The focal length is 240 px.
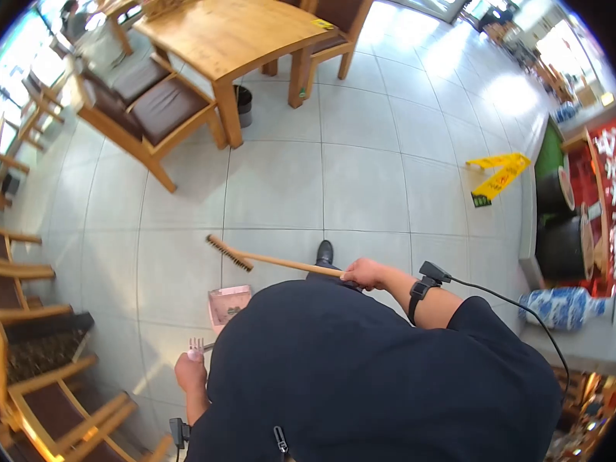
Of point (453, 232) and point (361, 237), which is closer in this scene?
point (361, 237)

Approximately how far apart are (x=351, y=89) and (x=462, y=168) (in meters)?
1.192

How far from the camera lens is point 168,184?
1.239 meters

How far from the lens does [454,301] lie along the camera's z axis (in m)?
0.360

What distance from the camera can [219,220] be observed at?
1.367 metres

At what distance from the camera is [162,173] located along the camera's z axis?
1134mm

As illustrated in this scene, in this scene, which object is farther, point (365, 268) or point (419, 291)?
point (365, 268)

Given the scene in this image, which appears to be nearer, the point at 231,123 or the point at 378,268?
the point at 378,268

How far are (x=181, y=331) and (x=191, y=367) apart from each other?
89.5 cm

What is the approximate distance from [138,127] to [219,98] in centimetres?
43.0

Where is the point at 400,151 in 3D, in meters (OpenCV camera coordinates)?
(0.714, -0.626, 1.664)

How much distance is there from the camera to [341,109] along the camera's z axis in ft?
5.348

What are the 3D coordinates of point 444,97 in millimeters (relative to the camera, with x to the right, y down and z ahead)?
(1426, -1419, 1888)

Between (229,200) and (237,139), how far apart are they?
1.284 feet

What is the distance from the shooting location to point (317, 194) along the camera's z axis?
148.4 centimetres

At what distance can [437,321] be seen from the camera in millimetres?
351

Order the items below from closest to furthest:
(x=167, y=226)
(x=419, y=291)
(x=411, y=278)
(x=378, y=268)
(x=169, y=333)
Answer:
(x=419, y=291) → (x=411, y=278) → (x=378, y=268) → (x=169, y=333) → (x=167, y=226)

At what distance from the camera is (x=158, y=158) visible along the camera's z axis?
3.322ft

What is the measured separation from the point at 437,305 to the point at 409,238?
50.69 inches

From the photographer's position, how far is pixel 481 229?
164.6 centimetres

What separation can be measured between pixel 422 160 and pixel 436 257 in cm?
76.8

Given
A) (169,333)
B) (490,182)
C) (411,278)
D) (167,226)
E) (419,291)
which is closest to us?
(419,291)

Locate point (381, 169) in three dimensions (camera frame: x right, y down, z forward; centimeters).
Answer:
(52.4, -44.5, 160.9)
